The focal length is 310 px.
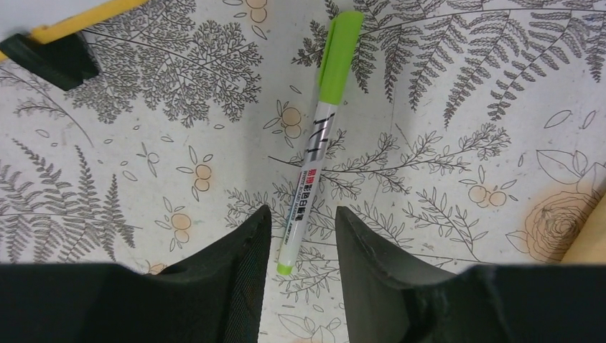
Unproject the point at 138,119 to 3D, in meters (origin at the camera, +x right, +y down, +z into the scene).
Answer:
(-0.093, -0.030, 0.176)

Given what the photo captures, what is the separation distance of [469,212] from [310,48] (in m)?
0.118

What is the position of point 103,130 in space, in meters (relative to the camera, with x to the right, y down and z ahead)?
(-0.117, -0.024, 0.181)

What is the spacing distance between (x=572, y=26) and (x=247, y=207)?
179 mm

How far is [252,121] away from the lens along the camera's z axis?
0.167 meters

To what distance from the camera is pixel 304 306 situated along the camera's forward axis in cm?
19.1

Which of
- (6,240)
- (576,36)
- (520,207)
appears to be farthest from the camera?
(6,240)

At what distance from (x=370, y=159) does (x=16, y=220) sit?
0.771 ft

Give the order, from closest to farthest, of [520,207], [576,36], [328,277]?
[576,36] < [520,207] < [328,277]

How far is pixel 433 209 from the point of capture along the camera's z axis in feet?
0.539

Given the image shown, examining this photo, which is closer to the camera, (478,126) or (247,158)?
(478,126)

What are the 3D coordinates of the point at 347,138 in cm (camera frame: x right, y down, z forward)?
(2.3, -1.7, 16.2)

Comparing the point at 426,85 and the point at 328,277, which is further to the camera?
the point at 328,277

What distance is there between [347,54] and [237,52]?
5.7 centimetres

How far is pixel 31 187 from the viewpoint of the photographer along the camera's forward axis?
0.199 metres

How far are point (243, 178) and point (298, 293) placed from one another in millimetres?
79

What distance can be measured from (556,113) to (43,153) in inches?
11.22

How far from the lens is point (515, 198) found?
0.157 m

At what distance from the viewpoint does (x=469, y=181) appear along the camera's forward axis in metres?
0.158

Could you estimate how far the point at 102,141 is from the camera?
0.601 ft

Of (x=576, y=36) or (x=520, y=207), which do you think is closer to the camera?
(x=576, y=36)

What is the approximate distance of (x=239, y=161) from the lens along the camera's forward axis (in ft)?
0.570

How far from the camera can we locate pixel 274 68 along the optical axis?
0.520ft
